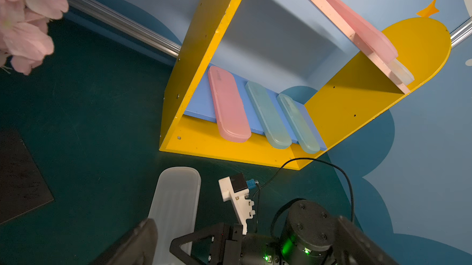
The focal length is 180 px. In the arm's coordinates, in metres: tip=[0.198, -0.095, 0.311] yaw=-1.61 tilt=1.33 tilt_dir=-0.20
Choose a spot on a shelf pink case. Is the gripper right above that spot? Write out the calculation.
Shelf pink case: at (228, 104)
Going straight down, the gripper lands: below the image
Offset right in the image ≈ 0.049 m
Offset up in the image ≈ 0.272 m
Image right, in the arm's axes = (cos(yaw), sin(yaw)) = (cos(-1.61), sin(-1.61)) = (-0.039, -0.999)
Image up, in the arm's axes = (-sin(yaw), cos(yaw)) = (0.999, -0.039)
Move = offset right · image right + offset up · image up = 0.049 · (-0.039, -0.999) + 0.272 · (0.999, -0.039) = (0.270, -0.060) m
Target = tip + move = (0.198, -0.095) + (0.270, -0.060) = (0.468, -0.155) m
Distance to move = √(0.270² + (-0.060)²) = 0.277 m
Lined up (within 0.02 m)? 0.277 ≥ 0.02, so no
